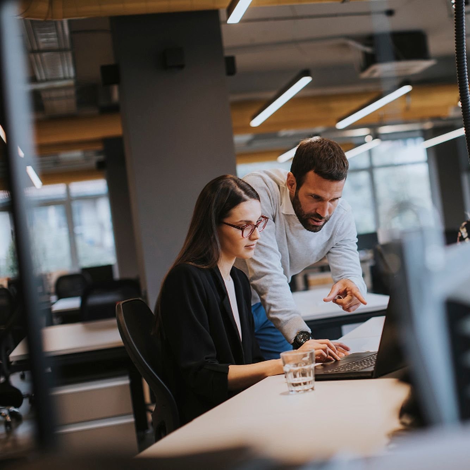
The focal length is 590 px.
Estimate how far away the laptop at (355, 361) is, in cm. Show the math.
Endpoints: (316, 380), (394, 307)
Physical size ≈ 26.3 cm
Apparent size = sqrt((394 - 316)^2 + (380 - 307)^2) = 107 px
Depth = focal length * physical size / apparent size = 590 * 26.3 / 107 = 145.0 cm
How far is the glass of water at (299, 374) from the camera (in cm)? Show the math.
Endpoints: (297, 350), (297, 392)
Physical size ≈ 9.9 cm
Apparent size = 392 - 350 = 42 px
Depth = focal length * physical size / apparent size = 590 * 9.9 / 42 = 139.1 cm
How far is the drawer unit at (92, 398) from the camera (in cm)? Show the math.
Endpoints: (55, 407), (130, 394)
Physical size ≈ 36.1 cm
Apparent size = sqrt((130 - 55)^2 + (407 - 394)^2) = 76 px
Depth = focal length * physical size / apparent size = 590 * 36.1 / 76 = 280.2 cm
